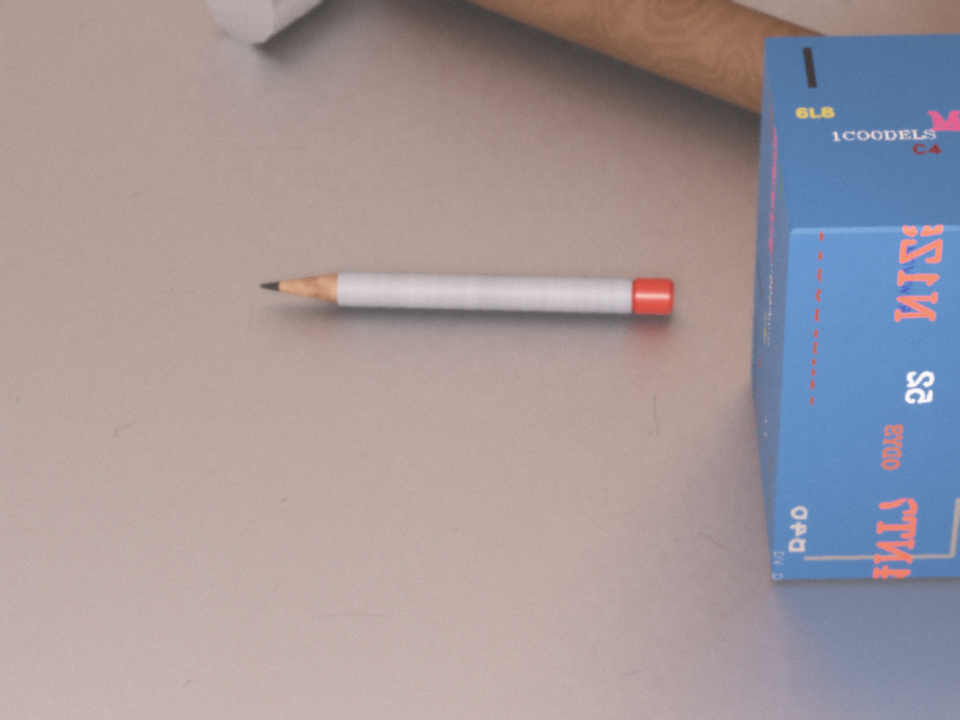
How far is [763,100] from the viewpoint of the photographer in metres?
0.601

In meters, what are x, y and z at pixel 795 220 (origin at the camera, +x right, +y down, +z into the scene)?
(0.061, -0.027, 0.543)

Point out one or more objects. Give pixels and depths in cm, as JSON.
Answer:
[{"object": "pen", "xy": [486, 291], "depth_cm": 67.0}]

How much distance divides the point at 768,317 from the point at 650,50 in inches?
6.21

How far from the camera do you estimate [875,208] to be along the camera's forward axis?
54.5 centimetres

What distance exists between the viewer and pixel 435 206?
709mm

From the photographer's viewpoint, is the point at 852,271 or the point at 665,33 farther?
the point at 665,33

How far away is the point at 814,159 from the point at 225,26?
0.850 ft

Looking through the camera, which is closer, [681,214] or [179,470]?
[179,470]

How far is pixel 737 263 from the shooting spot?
687 mm

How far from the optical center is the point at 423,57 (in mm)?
762

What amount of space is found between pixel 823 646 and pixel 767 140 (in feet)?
0.351

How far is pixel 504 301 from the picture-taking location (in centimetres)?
67.0

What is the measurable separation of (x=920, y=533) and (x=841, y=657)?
0.105 ft

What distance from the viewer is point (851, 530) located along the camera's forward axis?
591 mm

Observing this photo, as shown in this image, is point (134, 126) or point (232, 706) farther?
point (134, 126)

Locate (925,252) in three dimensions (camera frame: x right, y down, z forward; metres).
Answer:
(0.087, -0.021, 0.544)

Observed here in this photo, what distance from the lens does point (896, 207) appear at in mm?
545
